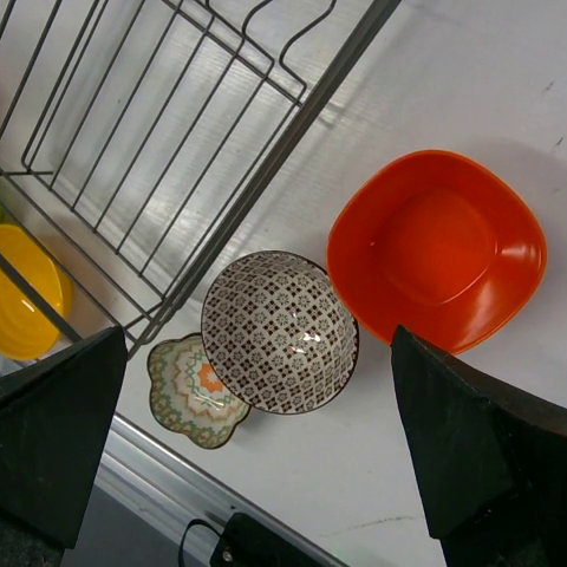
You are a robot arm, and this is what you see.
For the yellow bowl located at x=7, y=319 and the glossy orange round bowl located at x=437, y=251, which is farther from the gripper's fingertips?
The yellow bowl
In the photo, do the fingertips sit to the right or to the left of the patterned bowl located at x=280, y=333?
Left
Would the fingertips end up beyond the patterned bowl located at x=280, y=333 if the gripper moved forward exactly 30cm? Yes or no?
Yes
